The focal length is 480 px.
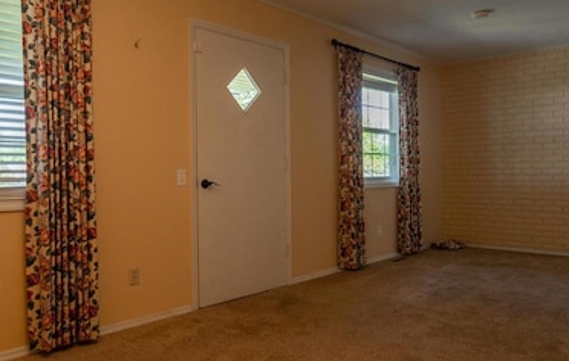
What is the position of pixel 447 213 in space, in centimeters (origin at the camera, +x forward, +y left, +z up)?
(674, -232, -46)

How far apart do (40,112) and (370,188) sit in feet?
11.6

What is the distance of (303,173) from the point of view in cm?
466

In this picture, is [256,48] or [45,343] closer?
[45,343]

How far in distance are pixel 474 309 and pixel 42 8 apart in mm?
3534

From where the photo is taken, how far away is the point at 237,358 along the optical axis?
279 cm

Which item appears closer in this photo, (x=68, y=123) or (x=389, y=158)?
(x=68, y=123)

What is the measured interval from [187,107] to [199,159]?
405 mm

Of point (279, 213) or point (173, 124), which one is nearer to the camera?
point (173, 124)

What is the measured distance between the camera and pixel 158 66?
349 cm

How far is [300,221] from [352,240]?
2.24 ft

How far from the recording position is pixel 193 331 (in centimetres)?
327

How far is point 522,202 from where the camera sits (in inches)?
239

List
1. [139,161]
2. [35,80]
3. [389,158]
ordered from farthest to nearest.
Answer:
[389,158] > [139,161] > [35,80]

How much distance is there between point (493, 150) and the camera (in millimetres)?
6301

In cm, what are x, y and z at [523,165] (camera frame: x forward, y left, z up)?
(604, -308, 19)

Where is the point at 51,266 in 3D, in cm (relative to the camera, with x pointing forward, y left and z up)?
(288, 134, -50)

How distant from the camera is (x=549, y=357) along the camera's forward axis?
2.66 meters

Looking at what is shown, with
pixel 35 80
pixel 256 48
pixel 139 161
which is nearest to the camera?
pixel 35 80

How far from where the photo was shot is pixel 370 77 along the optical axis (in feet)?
18.0

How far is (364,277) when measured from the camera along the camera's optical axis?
15.4ft

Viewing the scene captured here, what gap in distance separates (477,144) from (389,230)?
1904mm

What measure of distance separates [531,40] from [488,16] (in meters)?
1.27
